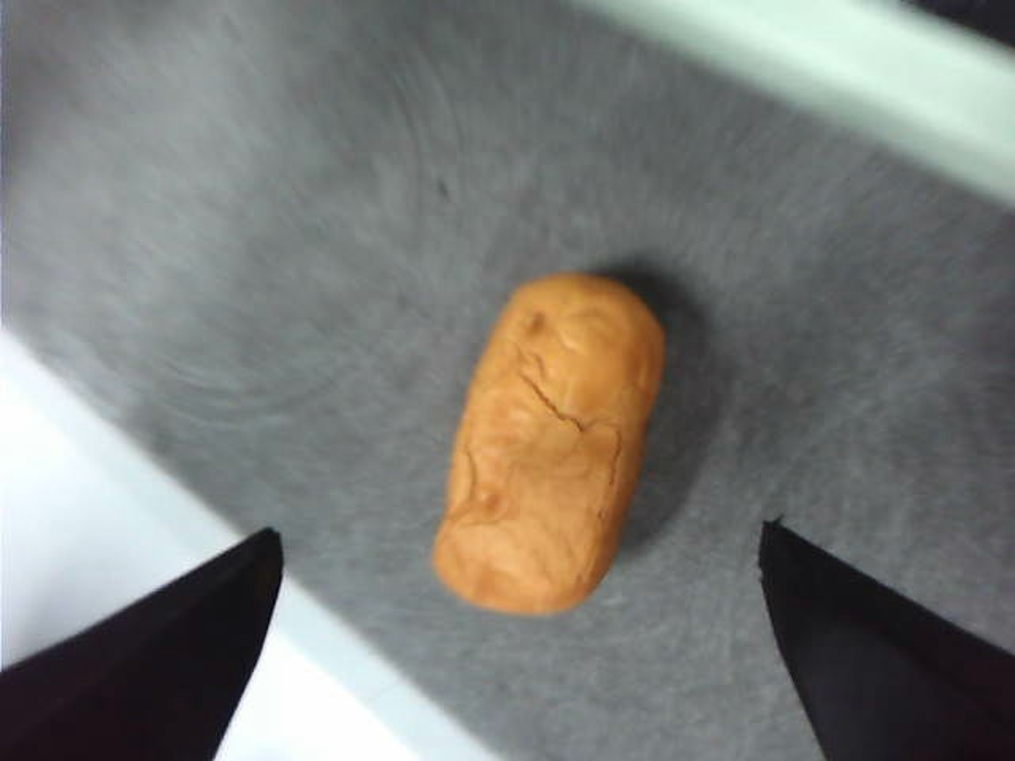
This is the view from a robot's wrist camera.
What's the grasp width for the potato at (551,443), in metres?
0.046 m.
